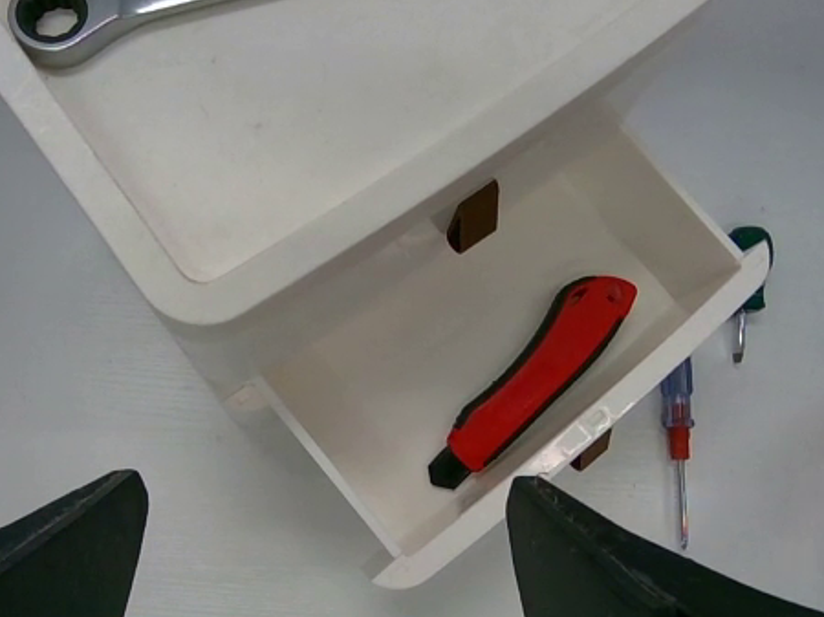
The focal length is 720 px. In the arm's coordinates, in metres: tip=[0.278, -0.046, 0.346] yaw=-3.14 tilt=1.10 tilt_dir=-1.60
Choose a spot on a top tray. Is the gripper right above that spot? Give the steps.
Top tray: pixel (323, 121)
Where the gripper would land: (306, 542)
Offset right in the image ≈ 0.000 m
Offset up in the image ≈ 0.148 m
Image right, in the arm's axes = (cos(yaw), sin(yaw)) = (cos(-3.14), sin(-3.14)) = (-1.000, -0.002)
Image up, in the arm's axes = (-sin(yaw), cos(yaw)) = (0.002, -1.000)
Move = offset right × image right + offset up × image up = 0.000 × (-1.000, -0.002) + 0.148 × (0.002, -1.000) = (0.000, -0.148) m
Goal = tip + move = (0.278, -0.046) + (0.000, -0.148) = (0.278, -0.194) m
Length of the move = √(0.000² + (-0.148)²) = 0.148 m
Lined up (within 0.02 m)? 0.148 ≥ 0.02, so no
